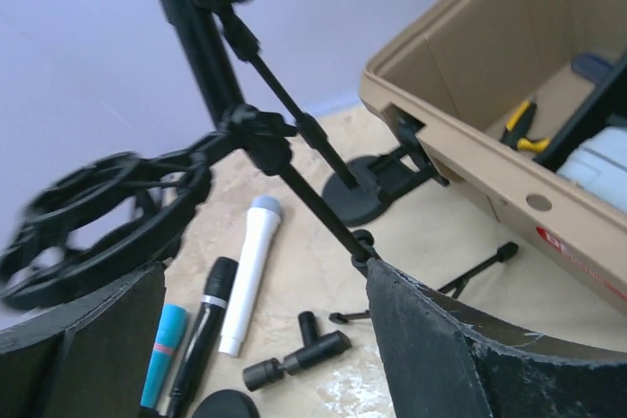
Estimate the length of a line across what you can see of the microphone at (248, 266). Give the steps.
True span ≈ 22.9 cm
Endpoints: (222, 352), (270, 196)
Span in pixels = √((270 - 222)² + (352 - 196)²) = 163 px
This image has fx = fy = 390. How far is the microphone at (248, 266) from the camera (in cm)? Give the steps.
Distance = focal length · true span / span in pixels = 390 · 22.9 / 163 = 54.8 cm
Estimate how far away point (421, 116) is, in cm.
29.7
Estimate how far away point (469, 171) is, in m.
0.247
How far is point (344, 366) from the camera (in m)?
0.417
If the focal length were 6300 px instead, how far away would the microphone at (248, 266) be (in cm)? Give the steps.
Distance = focal length · true span / span in pixels = 6300 · 22.9 / 163 = 885.1 cm
